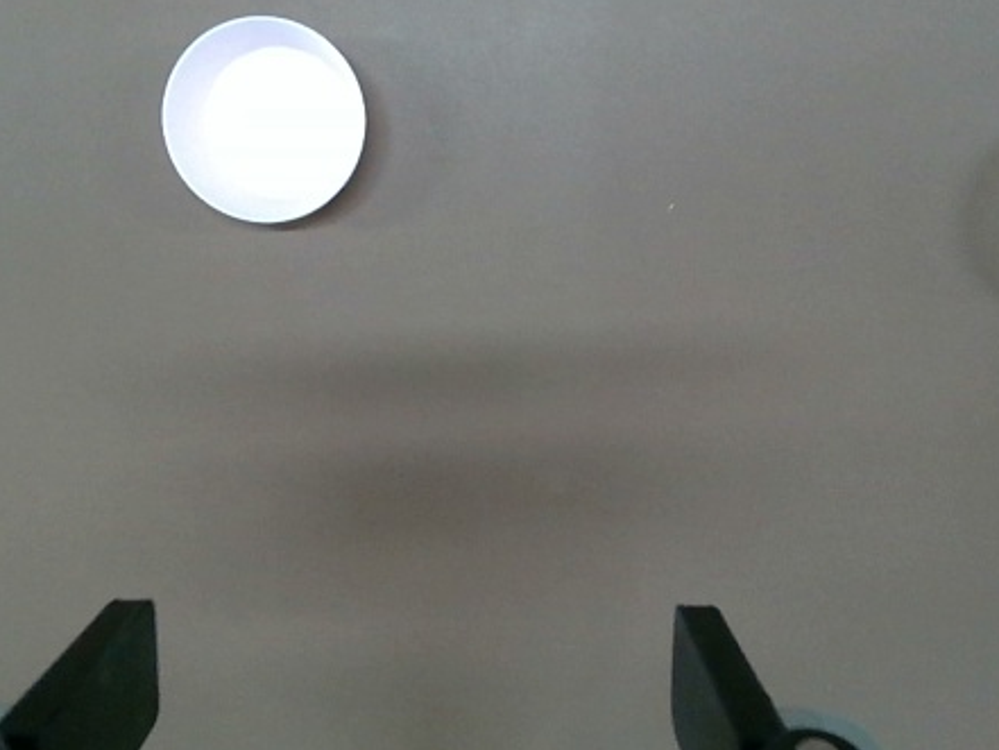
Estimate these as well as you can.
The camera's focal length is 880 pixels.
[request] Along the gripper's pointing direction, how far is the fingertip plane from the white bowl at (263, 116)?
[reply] 39.9 centimeters.
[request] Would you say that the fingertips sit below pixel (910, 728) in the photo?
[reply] No.
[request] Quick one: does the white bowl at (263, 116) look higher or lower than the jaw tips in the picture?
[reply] Higher.
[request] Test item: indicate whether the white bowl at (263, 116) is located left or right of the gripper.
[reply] Left.
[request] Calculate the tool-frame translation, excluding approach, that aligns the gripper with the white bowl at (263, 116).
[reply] Left 12.2 centimeters, then up 13.7 centimeters.
